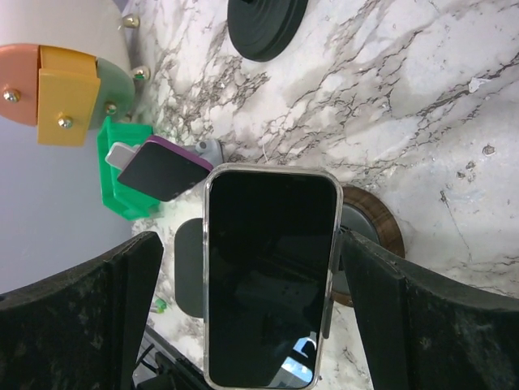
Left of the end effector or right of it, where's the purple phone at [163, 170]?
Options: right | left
left
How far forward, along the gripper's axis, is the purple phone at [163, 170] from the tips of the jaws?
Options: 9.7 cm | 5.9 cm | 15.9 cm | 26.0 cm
15.9 cm
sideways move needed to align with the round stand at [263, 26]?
right by 0.9 cm
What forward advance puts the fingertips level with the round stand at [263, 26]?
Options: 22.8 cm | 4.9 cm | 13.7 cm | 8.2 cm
22.8 cm
